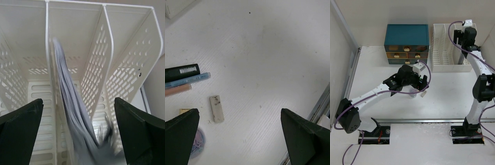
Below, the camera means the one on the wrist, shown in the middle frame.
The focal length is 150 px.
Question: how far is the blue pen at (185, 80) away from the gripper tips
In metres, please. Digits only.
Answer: 0.199

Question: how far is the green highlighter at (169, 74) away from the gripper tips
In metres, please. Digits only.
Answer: 0.210

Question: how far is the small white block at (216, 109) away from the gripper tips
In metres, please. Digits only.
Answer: 0.173

